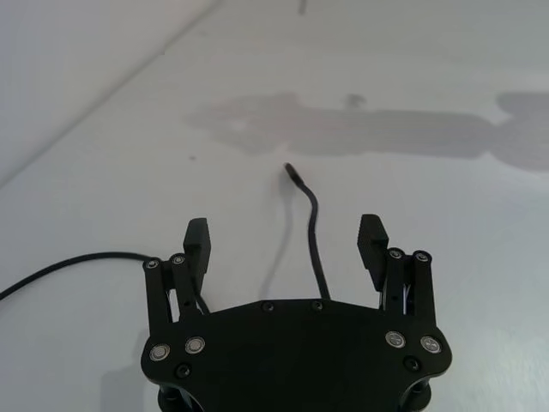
**Question:** From the camera's point of view, is pixel (265, 111) or pixel (278, 53) farther away?
**Answer:** Pixel (278, 53).

**Question:** camera to pixel (469, 107) distance pls
Use millimetres.
**Answer:** ~483 mm.

**Question:** How far apart, point to point, are pixel (470, 196) and pixel (265, 111)? Use millimetres.
**Answer:** ~299 mm.

